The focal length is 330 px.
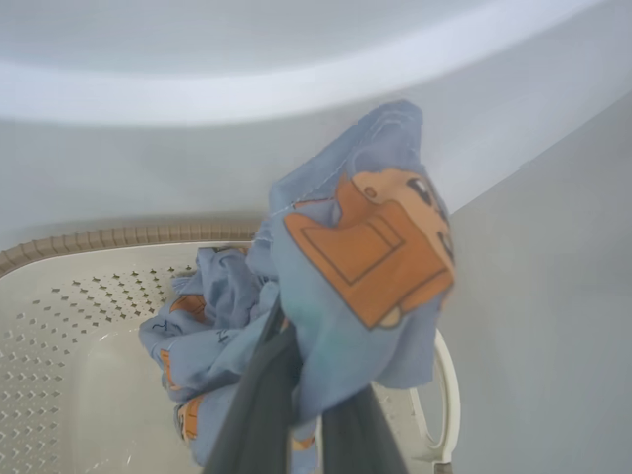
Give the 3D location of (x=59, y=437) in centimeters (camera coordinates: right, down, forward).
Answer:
(-20.2, 15.9, 25.1)

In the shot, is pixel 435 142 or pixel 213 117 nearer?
pixel 213 117

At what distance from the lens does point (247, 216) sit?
10.03 inches

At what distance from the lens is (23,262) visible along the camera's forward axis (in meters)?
0.18

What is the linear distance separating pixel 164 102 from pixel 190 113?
0.01 meters

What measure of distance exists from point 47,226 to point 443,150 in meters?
0.27

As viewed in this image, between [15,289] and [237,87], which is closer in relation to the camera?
[237,87]

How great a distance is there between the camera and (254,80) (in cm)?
15.3

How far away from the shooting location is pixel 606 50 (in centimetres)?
17.0

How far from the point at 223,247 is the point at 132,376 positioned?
0.16 m

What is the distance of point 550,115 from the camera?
22.6 cm

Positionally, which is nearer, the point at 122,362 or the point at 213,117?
the point at 213,117

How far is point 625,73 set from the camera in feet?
0.64

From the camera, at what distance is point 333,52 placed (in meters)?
0.15

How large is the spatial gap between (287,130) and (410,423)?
22.4 centimetres

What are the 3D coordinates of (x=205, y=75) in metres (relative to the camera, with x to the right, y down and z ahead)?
(-0.050, -0.073, 0.145)

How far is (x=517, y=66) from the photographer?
16.5 centimetres
